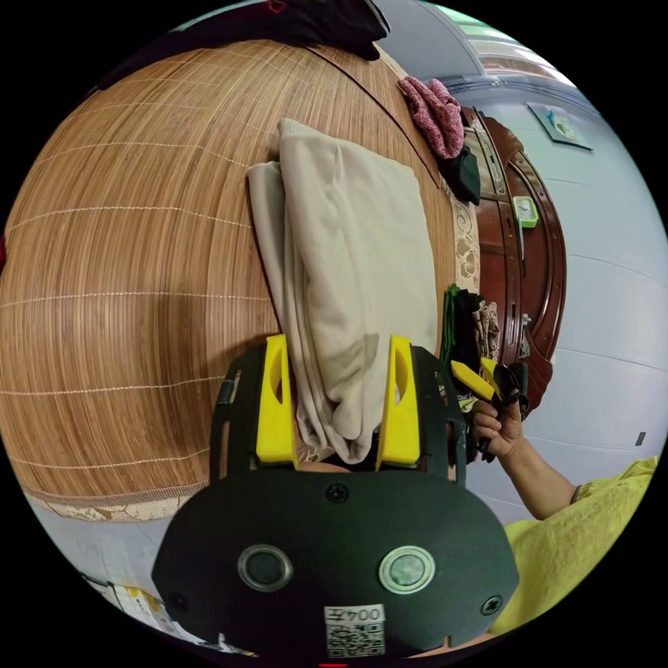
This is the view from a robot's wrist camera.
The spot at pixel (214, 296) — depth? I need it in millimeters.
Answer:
Measured from the camera, the spot at pixel (214, 296) is 155 millimeters away.
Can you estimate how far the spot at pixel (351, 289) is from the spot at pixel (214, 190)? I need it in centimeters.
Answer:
The straight-line distance between the spot at pixel (214, 190) and the spot at pixel (351, 289) is 16.7 centimeters.
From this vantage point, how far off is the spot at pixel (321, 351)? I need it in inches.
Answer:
From where the picture was taken, the spot at pixel (321, 351) is about 6.7 inches away.
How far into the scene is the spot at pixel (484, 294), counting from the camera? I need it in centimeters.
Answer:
The range from the camera to the spot at pixel (484, 294) is 87.5 centimeters.
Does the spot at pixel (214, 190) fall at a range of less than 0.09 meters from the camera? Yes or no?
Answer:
no
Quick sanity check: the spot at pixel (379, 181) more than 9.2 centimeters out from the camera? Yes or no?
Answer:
yes
